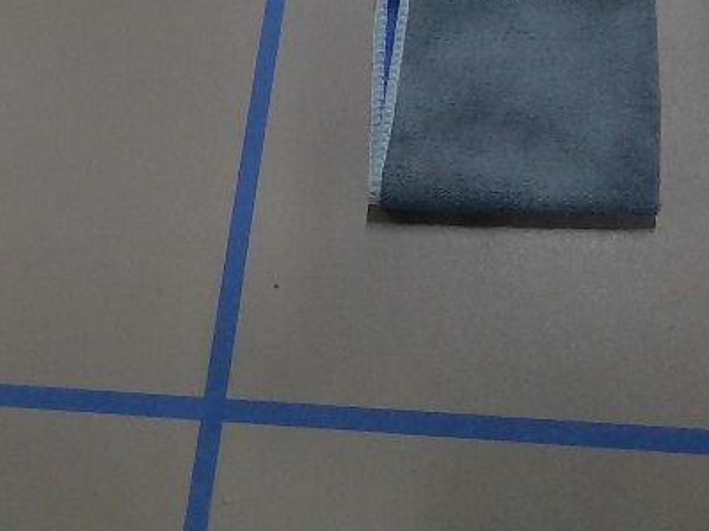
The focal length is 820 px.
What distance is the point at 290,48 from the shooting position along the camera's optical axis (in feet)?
1.332

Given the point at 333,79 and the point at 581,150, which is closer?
the point at 581,150

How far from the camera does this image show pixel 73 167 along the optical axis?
0.401m

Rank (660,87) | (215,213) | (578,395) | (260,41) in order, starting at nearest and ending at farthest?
(578,395) → (660,87) → (215,213) → (260,41)

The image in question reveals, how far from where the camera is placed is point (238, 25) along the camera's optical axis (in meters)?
0.415

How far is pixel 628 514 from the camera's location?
316 mm

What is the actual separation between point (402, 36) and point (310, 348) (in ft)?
0.495

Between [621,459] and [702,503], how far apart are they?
0.111ft

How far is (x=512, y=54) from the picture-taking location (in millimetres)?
375

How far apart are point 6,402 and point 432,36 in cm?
25.5

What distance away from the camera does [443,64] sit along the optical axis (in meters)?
0.378

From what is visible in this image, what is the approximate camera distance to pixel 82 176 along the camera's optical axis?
39.9cm

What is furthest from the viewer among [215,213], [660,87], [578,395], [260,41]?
[260,41]

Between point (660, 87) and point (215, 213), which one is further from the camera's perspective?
point (215, 213)

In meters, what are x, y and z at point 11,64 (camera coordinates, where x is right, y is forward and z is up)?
(-0.176, 0.427, 0.103)

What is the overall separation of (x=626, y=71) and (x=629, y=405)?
0.145 m

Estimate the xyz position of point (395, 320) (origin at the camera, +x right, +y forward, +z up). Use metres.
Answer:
(0.018, 0.354, -0.024)

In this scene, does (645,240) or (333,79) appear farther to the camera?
(333,79)

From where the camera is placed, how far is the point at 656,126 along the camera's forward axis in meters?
0.351

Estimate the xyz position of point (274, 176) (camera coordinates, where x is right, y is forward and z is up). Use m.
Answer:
(-0.037, 0.385, 0.041)

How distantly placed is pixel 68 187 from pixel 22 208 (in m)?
0.024

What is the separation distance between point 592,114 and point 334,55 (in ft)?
0.414

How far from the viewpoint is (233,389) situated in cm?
35.5
